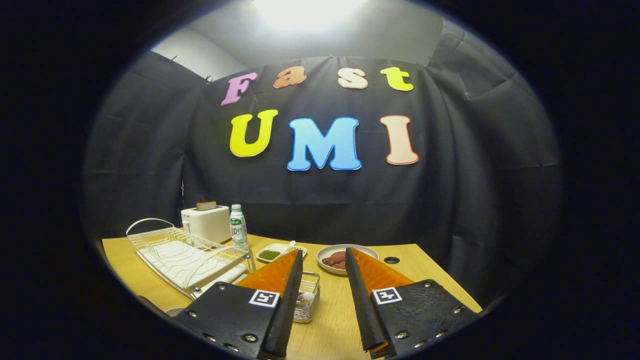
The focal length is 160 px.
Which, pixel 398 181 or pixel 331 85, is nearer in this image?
pixel 398 181

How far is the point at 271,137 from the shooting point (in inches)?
32.04

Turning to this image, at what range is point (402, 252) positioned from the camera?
55.0cm

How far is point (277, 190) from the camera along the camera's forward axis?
80.1 centimetres

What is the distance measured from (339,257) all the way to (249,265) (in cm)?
29.7

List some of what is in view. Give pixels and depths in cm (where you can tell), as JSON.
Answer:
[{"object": "small wire basket", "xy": [307, 295]}, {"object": "plate", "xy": [322, 254], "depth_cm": 54.3}, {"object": "desk", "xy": [427, 264], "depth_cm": 40.7}, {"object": "small tray", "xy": [280, 252]}]

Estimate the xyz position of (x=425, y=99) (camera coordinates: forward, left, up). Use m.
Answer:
(0.722, -0.615, 0.613)

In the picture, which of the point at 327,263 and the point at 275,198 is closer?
the point at 327,263

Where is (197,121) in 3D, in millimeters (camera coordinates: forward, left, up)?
(850, 955, 561)

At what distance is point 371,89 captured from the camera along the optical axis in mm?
793

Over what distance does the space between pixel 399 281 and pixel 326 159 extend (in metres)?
0.747

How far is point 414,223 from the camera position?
2.399 feet

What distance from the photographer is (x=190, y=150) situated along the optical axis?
840 millimetres

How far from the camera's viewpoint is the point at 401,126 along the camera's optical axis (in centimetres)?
75.6

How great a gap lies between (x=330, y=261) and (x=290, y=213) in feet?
1.254

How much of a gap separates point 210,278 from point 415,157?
3.130 feet

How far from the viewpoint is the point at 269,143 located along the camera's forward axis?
0.813m

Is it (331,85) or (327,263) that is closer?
(327,263)
